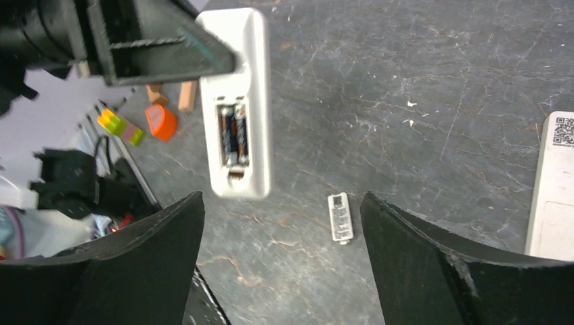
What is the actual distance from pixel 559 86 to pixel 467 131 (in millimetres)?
92

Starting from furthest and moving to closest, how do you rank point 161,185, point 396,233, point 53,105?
1. point 53,105
2. point 161,185
3. point 396,233

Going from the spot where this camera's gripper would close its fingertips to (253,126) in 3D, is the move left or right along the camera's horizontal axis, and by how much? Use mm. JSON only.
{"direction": "left", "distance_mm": 20}

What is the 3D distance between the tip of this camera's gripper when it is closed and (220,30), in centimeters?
11.5

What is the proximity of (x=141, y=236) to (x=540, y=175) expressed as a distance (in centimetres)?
32.3

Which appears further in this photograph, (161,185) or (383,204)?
(161,185)

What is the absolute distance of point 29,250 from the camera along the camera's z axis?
1.991 feet

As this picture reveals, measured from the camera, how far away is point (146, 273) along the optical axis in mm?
87

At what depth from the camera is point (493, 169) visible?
0.965 feet

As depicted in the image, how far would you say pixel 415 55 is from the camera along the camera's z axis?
371 millimetres

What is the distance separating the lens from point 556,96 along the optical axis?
0.291 metres

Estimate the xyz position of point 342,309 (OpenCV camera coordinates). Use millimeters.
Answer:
(62, 156, 313)

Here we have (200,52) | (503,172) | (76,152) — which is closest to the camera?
(200,52)

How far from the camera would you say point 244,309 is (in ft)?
1.186

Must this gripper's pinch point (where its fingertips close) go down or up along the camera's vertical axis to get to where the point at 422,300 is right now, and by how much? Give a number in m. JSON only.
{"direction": "down", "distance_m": 0.023}

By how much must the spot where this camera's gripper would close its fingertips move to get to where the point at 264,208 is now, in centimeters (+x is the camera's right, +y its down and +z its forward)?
(-2.7, 4.4, 24.6)

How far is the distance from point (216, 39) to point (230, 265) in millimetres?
299

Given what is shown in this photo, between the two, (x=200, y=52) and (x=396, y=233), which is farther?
(x=200, y=52)

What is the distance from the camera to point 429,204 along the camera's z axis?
30.9cm

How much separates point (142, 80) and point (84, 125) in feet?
1.984

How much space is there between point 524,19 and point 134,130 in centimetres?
61.5

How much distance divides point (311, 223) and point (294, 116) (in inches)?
6.14

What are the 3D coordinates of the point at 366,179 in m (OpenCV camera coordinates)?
(0.096, 0.019, 0.347)

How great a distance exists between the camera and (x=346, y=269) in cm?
32.5

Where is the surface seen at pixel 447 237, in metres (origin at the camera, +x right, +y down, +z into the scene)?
(0.049, 0.022, 0.088)

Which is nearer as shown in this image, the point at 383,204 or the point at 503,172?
the point at 383,204

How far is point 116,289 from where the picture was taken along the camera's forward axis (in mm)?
72
